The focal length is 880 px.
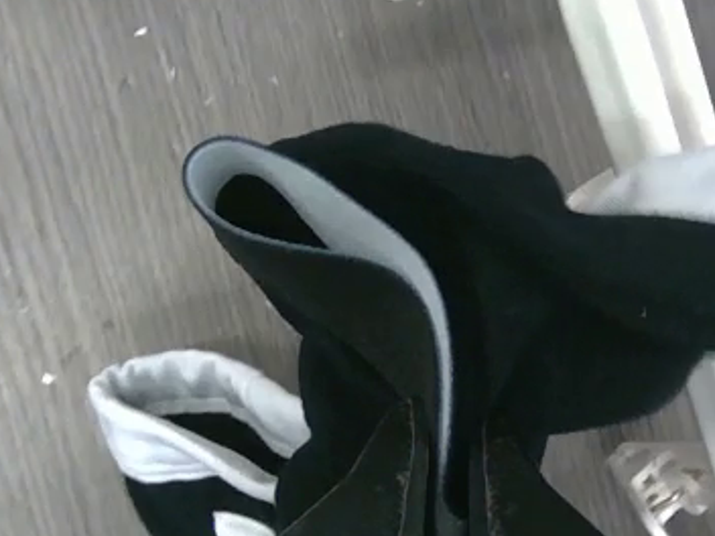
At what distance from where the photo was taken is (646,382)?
13.2 cm

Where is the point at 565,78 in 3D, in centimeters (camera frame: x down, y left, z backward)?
(-5.8, -6.4, -26.6)

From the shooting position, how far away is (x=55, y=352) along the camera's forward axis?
0.773 feet

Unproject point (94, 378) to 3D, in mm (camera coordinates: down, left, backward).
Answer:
(29, 66, -233)

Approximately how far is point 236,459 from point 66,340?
0.055 meters

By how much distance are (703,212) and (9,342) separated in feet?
0.578

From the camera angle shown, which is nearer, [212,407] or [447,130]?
[212,407]

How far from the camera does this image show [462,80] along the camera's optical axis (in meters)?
0.261

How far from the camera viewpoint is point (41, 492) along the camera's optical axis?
23.2 centimetres

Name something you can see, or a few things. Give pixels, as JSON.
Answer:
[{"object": "underwear", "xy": [508, 271]}]

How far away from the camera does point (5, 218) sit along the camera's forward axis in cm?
23.6

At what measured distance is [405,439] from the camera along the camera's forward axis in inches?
4.85

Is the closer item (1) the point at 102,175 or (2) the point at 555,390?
(2) the point at 555,390

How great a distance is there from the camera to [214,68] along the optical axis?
249mm

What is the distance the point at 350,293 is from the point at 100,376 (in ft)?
0.355

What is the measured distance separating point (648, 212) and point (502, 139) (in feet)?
0.426

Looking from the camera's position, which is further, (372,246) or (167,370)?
(167,370)

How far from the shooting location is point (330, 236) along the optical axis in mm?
151
